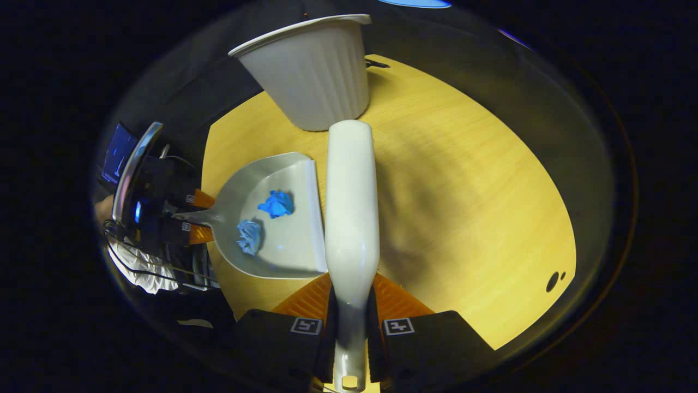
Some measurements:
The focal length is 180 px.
Could you estimate how far the spot at pixel <272, 230> is from the camera, in meters? Answer: 0.255
Please tell me whether the spot at pixel <428, 320> or the spot at pixel <444, 152> is farther from the camera. Answer: spot at pixel <444, 152>
how far away is the spot at pixel <385, 320> from the spot at pixel <272, 230>
Give it in meters. Answer: 0.232
Depth to the spot at pixel <385, 320>, please. Give it in meters. Answer: 0.073
Need depth of the spot at pixel <404, 309> from the camera. Give it in meters. Answer: 0.088
